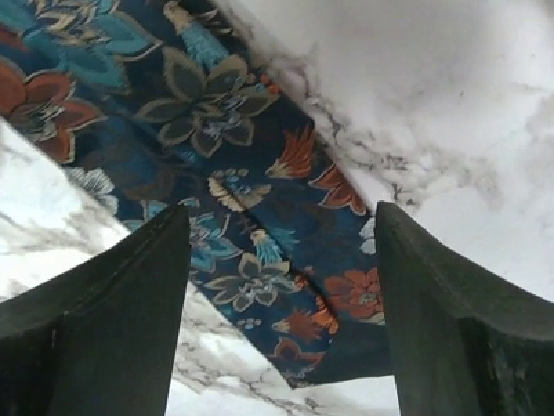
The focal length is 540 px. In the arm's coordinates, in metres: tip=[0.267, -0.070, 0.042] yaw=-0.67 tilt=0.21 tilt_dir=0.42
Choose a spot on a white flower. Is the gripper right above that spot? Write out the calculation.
White flower: pixel (96, 181)
Going straight down, the gripper lands at: (275, 156)
Error right in the picture ~ -0.055 m
Error up in the picture ~ -0.003 m
Picture right, in the arm's axes = (cos(yaw), sin(yaw)) = (cos(-0.67), sin(-0.67)) = (0.784, -0.621)
Picture up, in the arm's axes = (-sin(yaw), cos(yaw)) = (0.621, 0.784)
Move = error right * picture right + error up * picture up = -0.055 * (0.784, -0.621) + (-0.003) * (0.621, 0.784) = (-0.045, 0.032) m
Target = tip + move = (0.267, -0.070) + (-0.045, 0.032) = (0.222, -0.038) m
Length of the move = sqrt((-0.045)**2 + 0.032**2) = 0.055 m
Lined up (within 0.02 m)? 0.055 >= 0.02, so no
